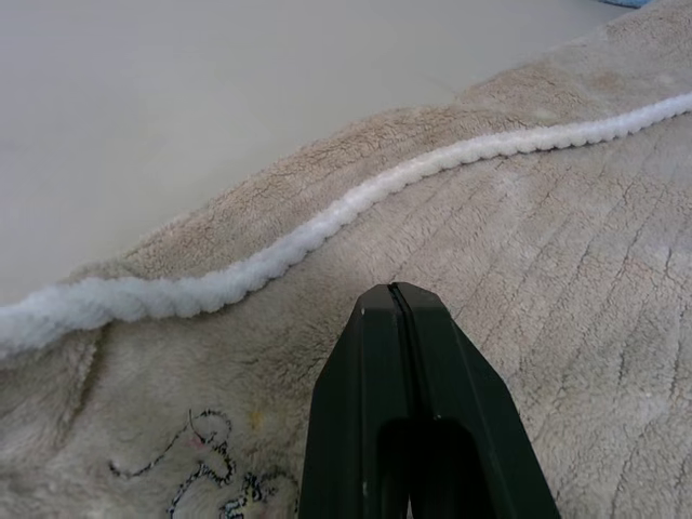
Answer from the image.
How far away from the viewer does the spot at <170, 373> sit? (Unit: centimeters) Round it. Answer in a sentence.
In this image, the depth of the spot at <170, 373> is roughly 10 cm.
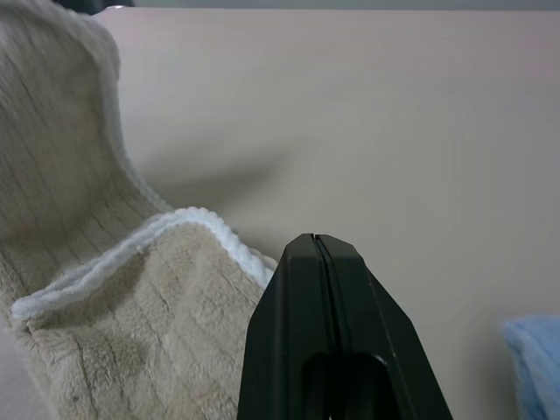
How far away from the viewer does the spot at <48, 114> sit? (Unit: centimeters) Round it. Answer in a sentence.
In this image, the depth of the spot at <48, 114> is roughly 16 cm.
